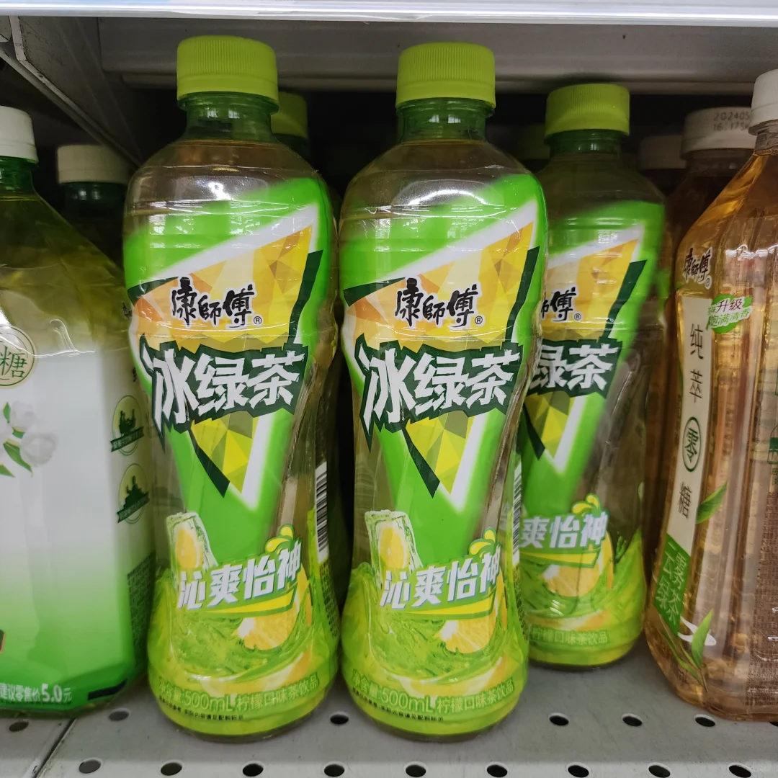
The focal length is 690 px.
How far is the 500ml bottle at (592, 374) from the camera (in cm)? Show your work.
Edges: (610, 83), (574, 668)
Physical size ≈ 23.6 cm
Size in the image = √((610 - 574)² + (668 - 83)²) = 586 px
Distance = focal length · physical size / size in the image = 690 · 23.6 / 586 = 27.8 cm
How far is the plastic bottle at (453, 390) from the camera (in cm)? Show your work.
Edges: (440, 43), (440, 737)
Physical size ≈ 23.7 cm
Size in the image = 737 - 43 = 694 px
Distance = focal length · physical size / size in the image = 690 · 23.7 / 694 = 23.6 cm
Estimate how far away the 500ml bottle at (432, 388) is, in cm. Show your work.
Edges: (441, 44), (441, 736)
Physical size ≈ 23.6 cm
Size in the image = 736 - 44 = 692 px
Distance = focal length · physical size / size in the image = 690 · 23.6 / 692 = 23.5 cm
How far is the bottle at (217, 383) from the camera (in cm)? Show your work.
Edges: (230, 35), (230, 737)
Physical size ≈ 23.6 cm
Size in the image = 737 - 35 = 702 px
Distance = focal length · physical size / size in the image = 690 · 23.6 / 702 = 23.2 cm
